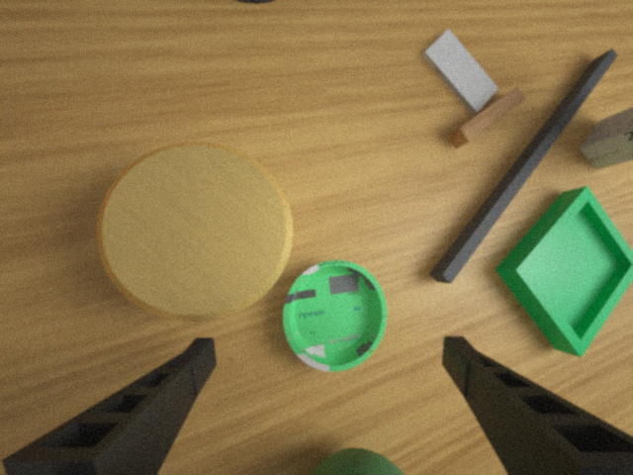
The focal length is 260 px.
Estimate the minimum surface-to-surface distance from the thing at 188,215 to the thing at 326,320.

1.1cm

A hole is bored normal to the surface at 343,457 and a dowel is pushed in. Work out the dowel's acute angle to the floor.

15°

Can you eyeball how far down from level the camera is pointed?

75°

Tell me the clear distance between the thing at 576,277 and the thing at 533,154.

3.1cm

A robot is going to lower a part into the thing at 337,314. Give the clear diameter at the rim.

5.8cm

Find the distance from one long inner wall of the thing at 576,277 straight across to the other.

6.6cm

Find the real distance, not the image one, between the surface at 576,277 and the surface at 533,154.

10.3cm

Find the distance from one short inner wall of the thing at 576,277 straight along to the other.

8.5cm

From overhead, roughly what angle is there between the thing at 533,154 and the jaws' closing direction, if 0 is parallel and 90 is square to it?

46°

